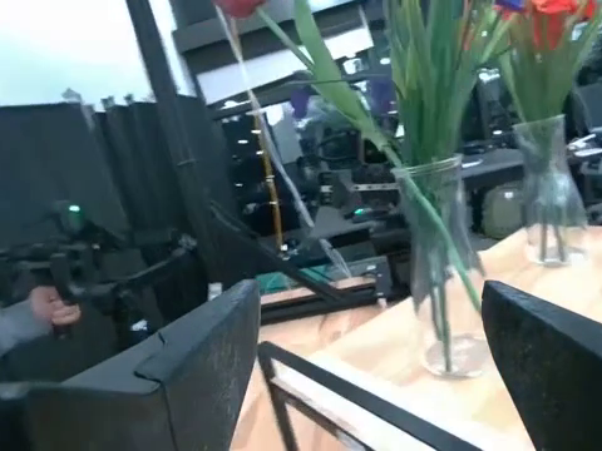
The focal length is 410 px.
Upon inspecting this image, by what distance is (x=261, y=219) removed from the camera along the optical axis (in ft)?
13.090

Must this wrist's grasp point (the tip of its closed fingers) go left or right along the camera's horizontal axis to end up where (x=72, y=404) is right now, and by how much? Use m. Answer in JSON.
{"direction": "left", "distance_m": 0.044}

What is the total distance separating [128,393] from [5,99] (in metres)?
2.926

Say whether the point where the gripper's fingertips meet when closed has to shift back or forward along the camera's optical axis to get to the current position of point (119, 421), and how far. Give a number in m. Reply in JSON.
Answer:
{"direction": "back", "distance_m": 0.057}

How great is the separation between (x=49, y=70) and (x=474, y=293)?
298.1cm

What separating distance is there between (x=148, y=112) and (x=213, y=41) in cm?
120.9

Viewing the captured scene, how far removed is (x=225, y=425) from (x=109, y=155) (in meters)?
2.887

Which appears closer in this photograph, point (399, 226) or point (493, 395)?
point (493, 395)

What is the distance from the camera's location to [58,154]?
8.099ft

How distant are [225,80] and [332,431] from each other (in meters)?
3.866

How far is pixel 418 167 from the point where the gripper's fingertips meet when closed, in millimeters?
159

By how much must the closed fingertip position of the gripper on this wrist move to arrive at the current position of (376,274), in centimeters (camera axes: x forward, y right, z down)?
(74.8, 14.3, 8.7)

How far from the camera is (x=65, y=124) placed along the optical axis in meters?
2.519

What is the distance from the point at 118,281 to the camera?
91.6 centimetres

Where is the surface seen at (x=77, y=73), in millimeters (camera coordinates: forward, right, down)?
(2673, -1399, -960)

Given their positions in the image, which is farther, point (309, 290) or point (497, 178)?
point (497, 178)

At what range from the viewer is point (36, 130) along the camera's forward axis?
241.5cm

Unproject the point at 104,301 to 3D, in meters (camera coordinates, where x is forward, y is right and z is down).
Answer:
(0.895, -0.412, 0.160)

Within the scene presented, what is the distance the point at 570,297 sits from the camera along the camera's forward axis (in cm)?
31.2

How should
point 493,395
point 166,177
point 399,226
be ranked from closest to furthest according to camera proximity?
point 493,395, point 399,226, point 166,177

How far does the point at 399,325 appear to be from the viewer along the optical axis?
14.11 inches

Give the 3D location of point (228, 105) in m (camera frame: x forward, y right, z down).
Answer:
(3.819, -0.653, -1.107)

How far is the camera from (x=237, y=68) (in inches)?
147.49

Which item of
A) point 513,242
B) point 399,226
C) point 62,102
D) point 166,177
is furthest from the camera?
point 166,177

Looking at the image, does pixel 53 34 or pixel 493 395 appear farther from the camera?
pixel 53 34

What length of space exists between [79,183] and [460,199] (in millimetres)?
2681

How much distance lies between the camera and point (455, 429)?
0.217m
